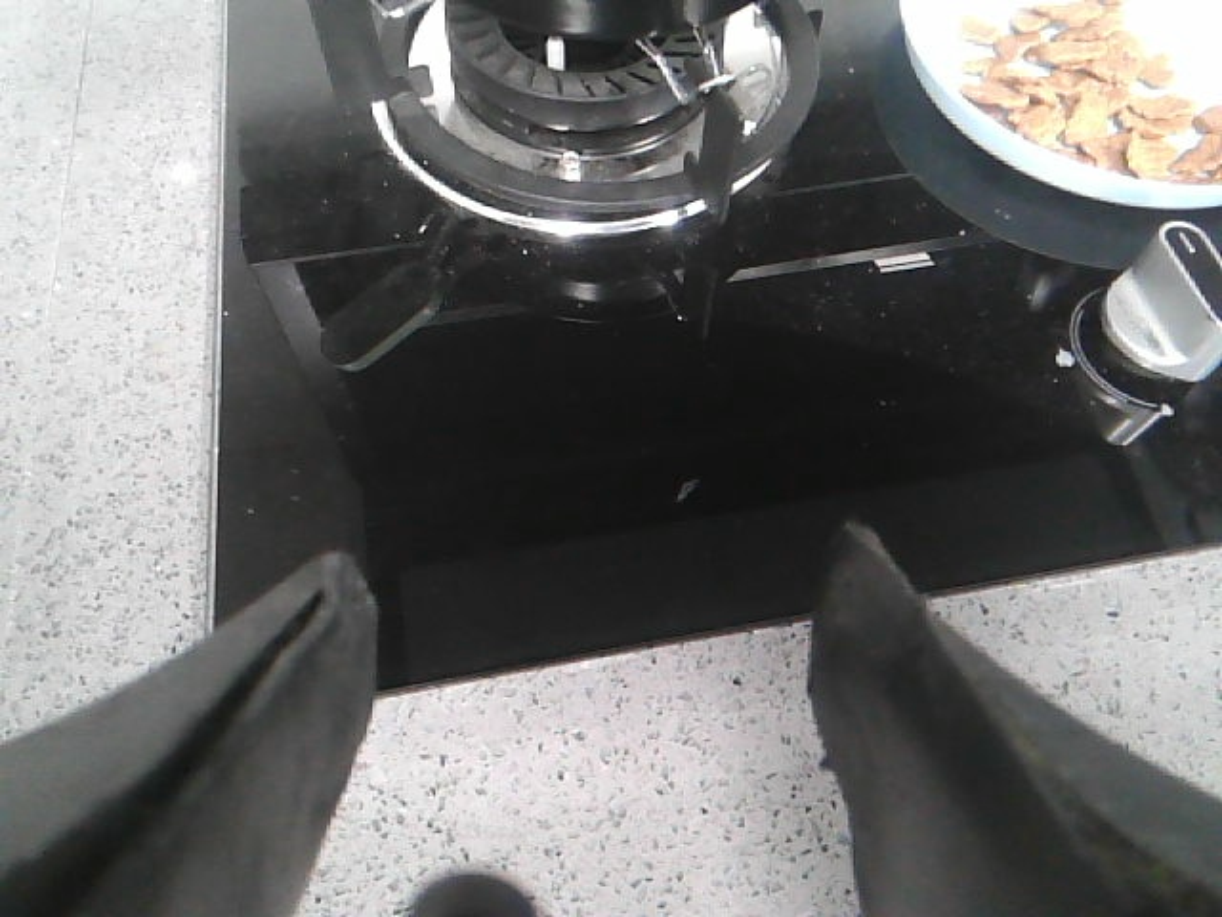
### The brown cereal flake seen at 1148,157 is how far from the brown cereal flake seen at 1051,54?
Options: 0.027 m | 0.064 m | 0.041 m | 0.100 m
0.064 m

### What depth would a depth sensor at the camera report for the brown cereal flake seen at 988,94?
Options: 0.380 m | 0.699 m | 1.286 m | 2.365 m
0.380 m

